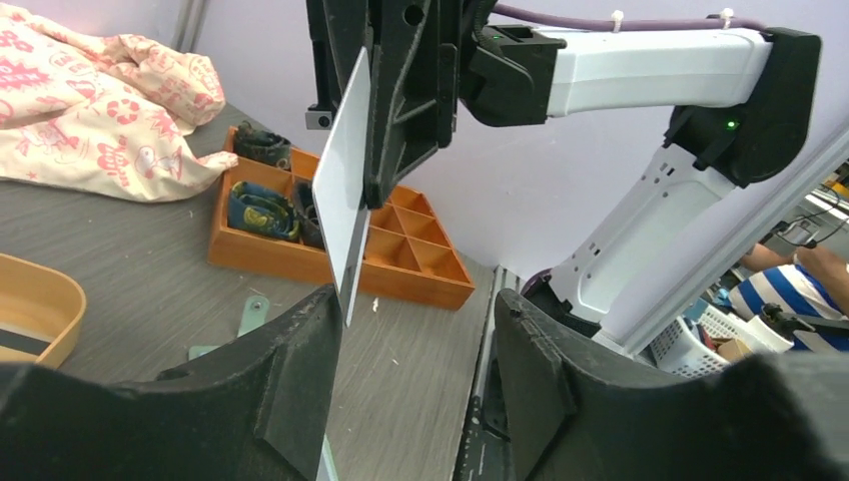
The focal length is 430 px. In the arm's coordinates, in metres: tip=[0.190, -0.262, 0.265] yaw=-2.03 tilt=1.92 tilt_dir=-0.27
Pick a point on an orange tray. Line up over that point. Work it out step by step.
Orange tray: pixel (413, 270)
Spot straight below the gripper: below the image
Offset right in the image ≈ 0.091 m
Offset up in the image ≈ 0.389 m
Image right, in the arm's axes = (cos(yaw), sin(yaw)) = (cos(-2.03), sin(-2.03)) = (-0.443, -0.896)
Image up, in the arm's axes = (-sin(yaw), cos(yaw)) = (0.896, -0.443)
Move = offset right × image right + offset up × image up = 0.091 × (-0.443, -0.896) + 0.389 × (0.896, -0.443) = (0.308, -0.254) m
New position = tip + move = (0.190, -0.262) + (0.308, -0.254) = (0.498, -0.516) m
Distance to move = √(0.308² + (-0.254)²) = 0.399 m
Lined up to begin with (within 0.02 m)? 0.399 ≥ 0.02, so no
